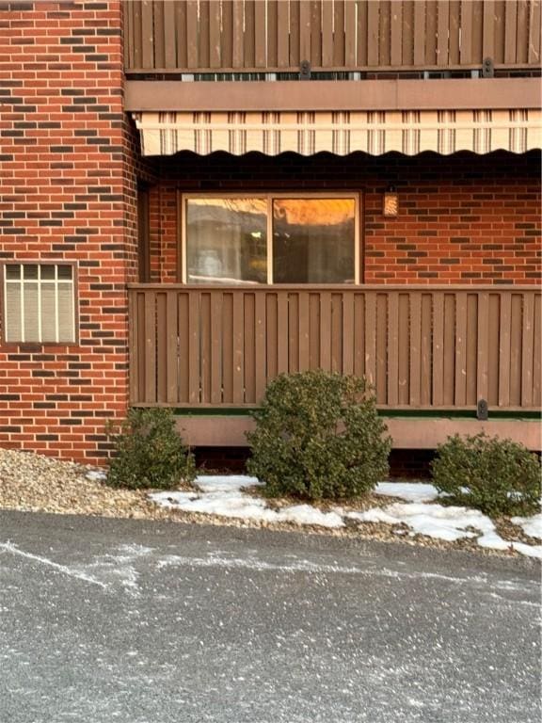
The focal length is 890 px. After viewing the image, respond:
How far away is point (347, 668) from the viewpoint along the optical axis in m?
4.23

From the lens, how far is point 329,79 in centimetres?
878

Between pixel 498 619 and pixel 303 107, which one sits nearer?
pixel 498 619

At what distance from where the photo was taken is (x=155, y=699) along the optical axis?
3852 mm

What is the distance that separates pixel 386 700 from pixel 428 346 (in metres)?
4.71

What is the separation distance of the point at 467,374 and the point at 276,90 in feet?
10.3

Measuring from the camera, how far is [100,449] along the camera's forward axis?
27.7 ft

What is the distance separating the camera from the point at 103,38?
8.25m

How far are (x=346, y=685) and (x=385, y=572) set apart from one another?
170 centimetres

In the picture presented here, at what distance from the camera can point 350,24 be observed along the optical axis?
838 cm

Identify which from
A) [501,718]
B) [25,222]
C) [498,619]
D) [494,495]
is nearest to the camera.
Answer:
[501,718]

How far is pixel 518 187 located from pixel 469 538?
15.3ft

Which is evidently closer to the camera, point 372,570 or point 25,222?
point 372,570

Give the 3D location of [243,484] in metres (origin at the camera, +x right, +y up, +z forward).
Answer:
(-0.25, -1.11, 8.06)

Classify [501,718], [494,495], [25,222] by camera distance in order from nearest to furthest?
[501,718]
[494,495]
[25,222]

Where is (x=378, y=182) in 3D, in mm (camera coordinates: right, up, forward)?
(1183, 1968, 9828)

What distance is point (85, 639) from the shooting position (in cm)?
446

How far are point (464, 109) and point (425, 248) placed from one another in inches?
77.2

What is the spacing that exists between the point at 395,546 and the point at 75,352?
371cm

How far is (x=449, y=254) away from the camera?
387 inches

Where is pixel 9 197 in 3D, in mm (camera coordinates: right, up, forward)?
(-2448, 1539, 8391)

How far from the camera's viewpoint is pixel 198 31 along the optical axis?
8.41 metres

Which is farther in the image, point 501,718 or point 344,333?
point 344,333
